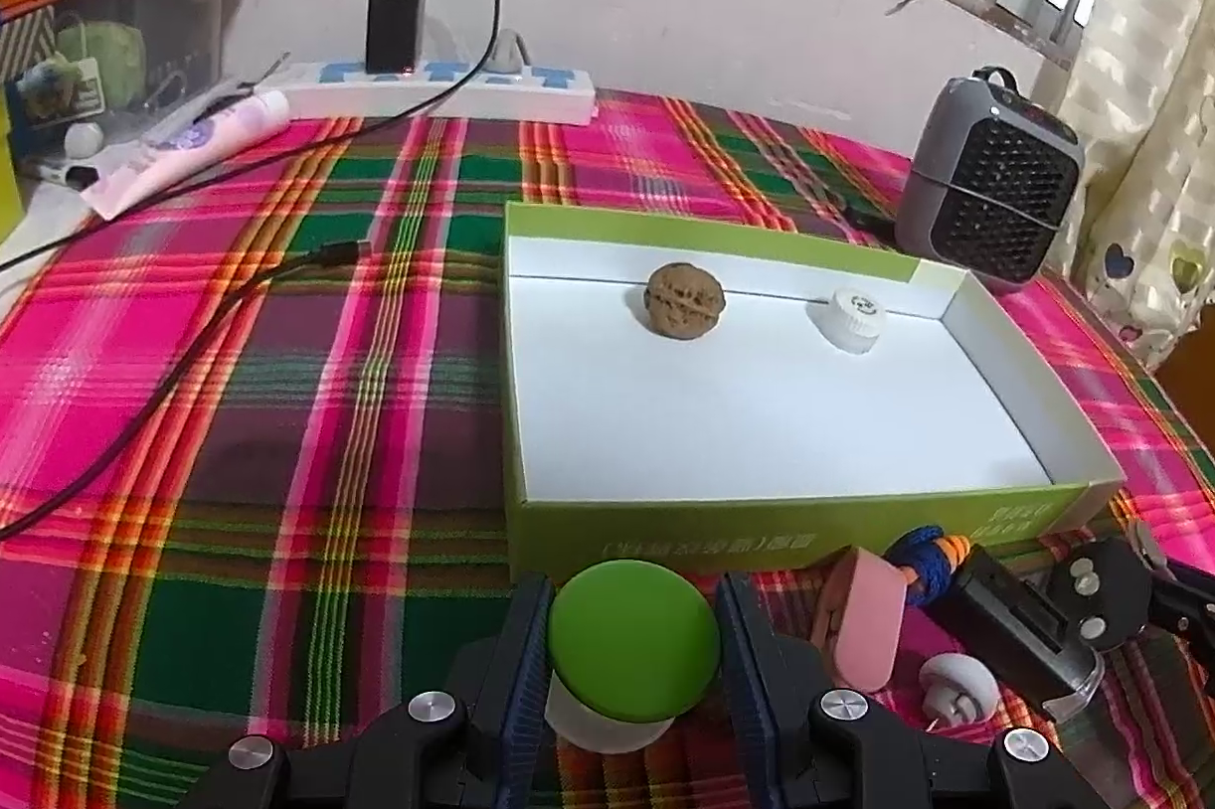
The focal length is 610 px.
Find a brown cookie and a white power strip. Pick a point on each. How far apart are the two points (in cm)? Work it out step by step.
Brown cookie: pixel (686, 302), depth ≈ 22.6 cm
White power strip: pixel (560, 95), depth ≈ 38.3 cm
Difference across the image ≈ 20.1 cm
Depth difference = 38.3 − 22.6 = 15.7 cm
Straight-line distance = √(difference across the image² + depth difference²) = √(20.1² + 15.7²) = 25.5 cm
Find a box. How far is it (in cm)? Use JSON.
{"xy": [753, 445], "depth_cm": 20.9}
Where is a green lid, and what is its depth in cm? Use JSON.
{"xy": [631, 634], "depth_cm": 10.6}
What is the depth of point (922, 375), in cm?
26.5
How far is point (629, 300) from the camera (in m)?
0.252
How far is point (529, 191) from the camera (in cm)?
30.9
